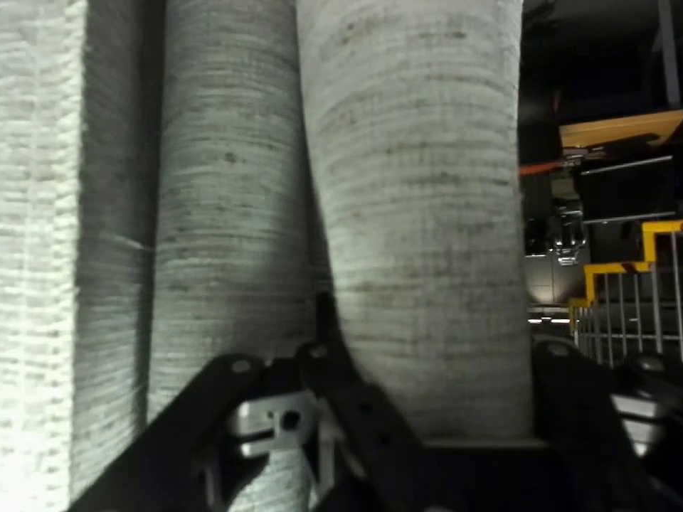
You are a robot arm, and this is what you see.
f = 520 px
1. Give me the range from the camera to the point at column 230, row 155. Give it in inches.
5.5 inches.
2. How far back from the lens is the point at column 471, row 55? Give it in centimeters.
11.9 centimeters.
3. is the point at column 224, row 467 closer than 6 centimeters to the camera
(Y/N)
N.
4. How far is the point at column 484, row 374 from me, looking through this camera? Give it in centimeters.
11.3 centimeters.
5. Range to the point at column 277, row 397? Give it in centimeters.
11.5 centimeters.
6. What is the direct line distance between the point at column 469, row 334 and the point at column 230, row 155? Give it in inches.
3.1 inches.
